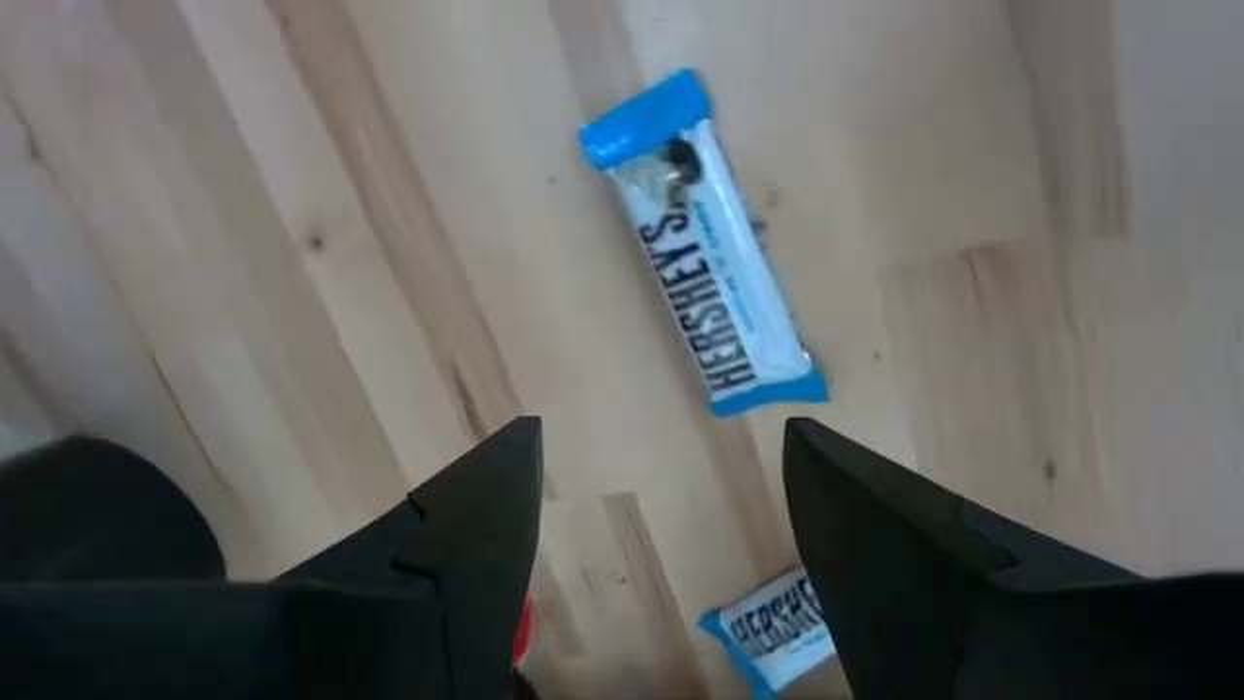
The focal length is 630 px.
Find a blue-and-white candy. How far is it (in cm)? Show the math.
Position in the image: (706, 296)
Edge pixels: (632, 95), (784, 401)
Apparent size = √((784 − 632)² + (401 − 95)²) = 342 px
Physical size ≈ 9.2 cm
Distance from the camera = focal length × physical size ÷ apparent size = 630 × 9.2 ÷ 342 = 16.9 cm
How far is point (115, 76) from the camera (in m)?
0.206
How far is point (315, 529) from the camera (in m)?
0.261
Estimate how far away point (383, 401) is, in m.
0.226
